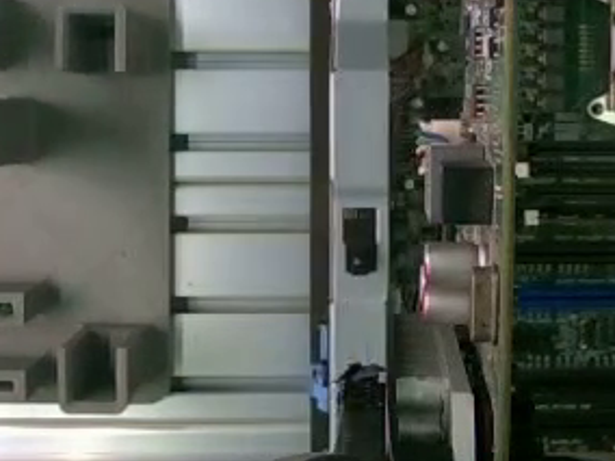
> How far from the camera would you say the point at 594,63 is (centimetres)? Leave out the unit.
38
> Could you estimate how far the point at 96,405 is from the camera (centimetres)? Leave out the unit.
40
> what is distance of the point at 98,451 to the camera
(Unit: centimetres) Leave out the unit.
44
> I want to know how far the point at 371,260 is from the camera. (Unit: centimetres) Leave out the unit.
25
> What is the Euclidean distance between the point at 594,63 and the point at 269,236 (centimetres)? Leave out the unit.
18
